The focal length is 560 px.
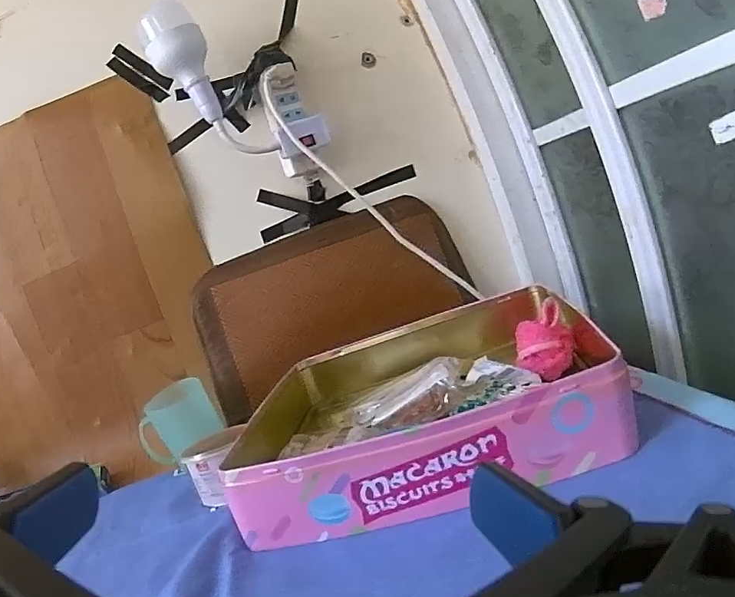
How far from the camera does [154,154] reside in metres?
0.710

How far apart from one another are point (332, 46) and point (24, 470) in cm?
76.2

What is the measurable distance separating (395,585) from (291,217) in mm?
546

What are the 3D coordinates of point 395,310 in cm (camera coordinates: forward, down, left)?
(75.3, 1.5, -3.7)

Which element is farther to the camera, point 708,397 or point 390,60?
point 390,60

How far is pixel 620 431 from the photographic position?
13.43 inches

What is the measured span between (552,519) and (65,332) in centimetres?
74.8

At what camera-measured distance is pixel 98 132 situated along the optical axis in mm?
692

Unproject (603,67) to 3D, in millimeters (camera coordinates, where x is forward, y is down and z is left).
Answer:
(492, -224, -236)

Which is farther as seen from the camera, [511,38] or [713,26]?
[511,38]

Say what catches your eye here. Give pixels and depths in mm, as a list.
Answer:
- fuzzy pink toy (546, 344): 502 mm

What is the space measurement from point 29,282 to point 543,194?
718mm

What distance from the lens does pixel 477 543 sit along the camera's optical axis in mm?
316

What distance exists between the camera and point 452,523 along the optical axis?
1.139ft

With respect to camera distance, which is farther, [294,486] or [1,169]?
[1,169]

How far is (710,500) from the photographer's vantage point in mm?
265

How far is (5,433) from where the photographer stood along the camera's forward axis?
2.250 ft

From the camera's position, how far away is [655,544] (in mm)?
74
